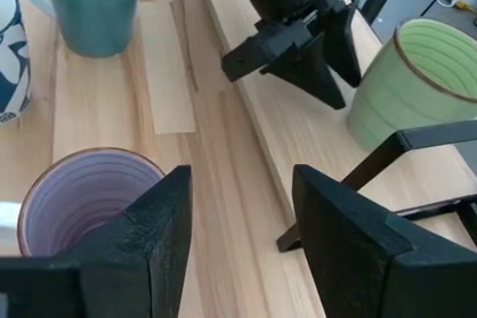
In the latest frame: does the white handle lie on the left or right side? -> Left.
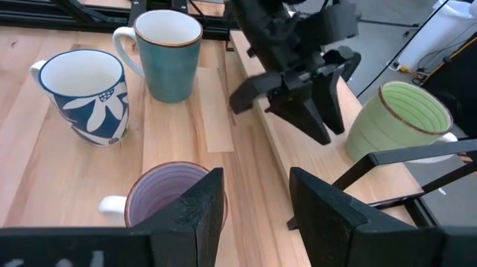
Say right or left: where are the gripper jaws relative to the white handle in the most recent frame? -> Right.
